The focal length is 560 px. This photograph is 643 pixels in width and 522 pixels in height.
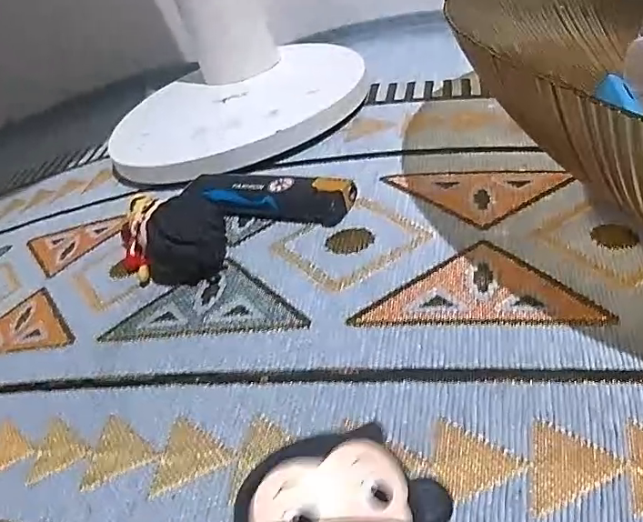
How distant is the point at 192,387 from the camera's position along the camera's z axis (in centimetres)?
17.5

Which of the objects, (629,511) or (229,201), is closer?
(629,511)

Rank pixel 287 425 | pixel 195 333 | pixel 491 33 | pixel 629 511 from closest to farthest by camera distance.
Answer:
1. pixel 629 511
2. pixel 287 425
3. pixel 195 333
4. pixel 491 33

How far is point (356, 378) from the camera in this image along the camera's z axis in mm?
163

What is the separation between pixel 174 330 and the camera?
199 millimetres

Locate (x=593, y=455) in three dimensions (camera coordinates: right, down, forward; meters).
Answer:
(0.071, 0.045, 0.126)

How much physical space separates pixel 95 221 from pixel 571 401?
0.807 feet

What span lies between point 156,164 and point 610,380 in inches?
8.95

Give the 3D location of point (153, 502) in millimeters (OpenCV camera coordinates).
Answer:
(-49, 67, 144)

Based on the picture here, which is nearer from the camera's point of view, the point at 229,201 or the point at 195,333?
the point at 195,333

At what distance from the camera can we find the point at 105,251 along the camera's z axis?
0.843 ft

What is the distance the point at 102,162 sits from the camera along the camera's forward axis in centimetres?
34.8

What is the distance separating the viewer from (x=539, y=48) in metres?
0.253

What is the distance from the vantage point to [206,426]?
0.161 meters

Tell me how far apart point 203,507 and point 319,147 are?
188mm

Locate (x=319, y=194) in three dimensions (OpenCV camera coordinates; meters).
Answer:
(-0.001, -0.027, 0.225)

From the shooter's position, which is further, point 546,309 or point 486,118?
point 486,118

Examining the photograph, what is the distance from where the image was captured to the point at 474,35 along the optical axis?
0.209 metres

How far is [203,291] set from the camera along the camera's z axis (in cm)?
21.2

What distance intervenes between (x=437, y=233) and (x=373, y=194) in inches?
1.55

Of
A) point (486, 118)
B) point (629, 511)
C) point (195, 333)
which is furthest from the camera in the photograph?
point (486, 118)

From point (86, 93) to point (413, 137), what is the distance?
313 mm

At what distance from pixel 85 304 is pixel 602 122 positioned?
0.206 metres
